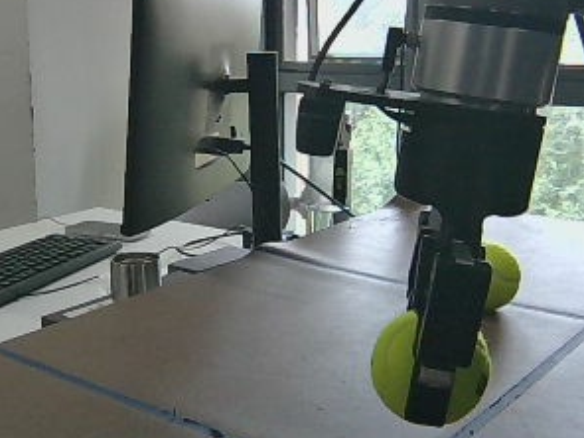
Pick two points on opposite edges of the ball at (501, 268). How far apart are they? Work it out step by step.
True size ≈ 5.6 cm
Opposite edges: (501, 245), (503, 304)
Apparent size = √((503 − 501)² + (304 − 245)²) = 59 px
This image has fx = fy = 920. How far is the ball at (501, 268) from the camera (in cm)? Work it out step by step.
Depth = focal length × true size ÷ apparent size = 920 × 5.6 ÷ 59 = 87.3 cm
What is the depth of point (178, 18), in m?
1.113
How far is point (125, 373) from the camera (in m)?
0.757
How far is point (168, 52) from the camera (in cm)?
109.6
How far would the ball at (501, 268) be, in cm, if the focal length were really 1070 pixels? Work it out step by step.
Depth = focal length × true size ÷ apparent size = 1070 × 5.6 ÷ 59 = 101.6 cm
